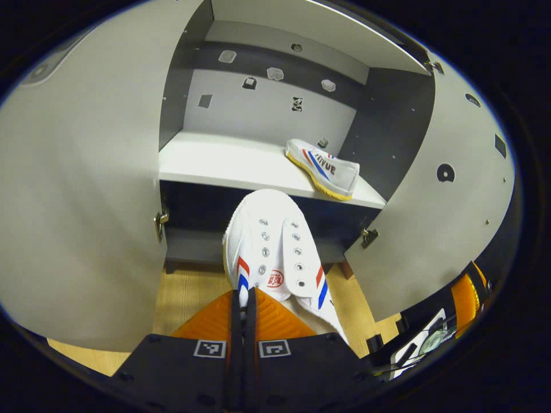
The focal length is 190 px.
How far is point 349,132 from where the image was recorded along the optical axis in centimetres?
52.5

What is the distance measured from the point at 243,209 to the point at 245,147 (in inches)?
9.72

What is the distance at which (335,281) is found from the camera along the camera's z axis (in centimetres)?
50.1

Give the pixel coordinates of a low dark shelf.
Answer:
(197, 249)

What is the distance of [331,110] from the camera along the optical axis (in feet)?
1.546

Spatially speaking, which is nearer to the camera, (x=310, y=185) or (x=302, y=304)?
(x=302, y=304)

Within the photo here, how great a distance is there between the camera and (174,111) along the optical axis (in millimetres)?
280

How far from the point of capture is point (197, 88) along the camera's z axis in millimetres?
349

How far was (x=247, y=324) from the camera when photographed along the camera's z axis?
82 millimetres

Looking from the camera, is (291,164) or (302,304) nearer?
(302,304)

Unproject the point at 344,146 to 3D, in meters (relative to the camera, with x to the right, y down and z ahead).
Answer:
(0.235, -0.222, 0.553)

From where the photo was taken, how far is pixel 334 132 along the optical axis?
1.721 ft

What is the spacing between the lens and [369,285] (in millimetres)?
373

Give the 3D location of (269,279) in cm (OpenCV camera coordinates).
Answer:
(-0.3, 7.3, 15.2)

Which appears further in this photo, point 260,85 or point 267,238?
point 260,85

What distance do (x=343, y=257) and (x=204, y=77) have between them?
2.186 ft

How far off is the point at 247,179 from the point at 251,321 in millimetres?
215

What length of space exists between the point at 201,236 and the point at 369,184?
0.448 meters

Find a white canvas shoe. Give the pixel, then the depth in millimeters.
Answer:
(271, 246), 173 millimeters
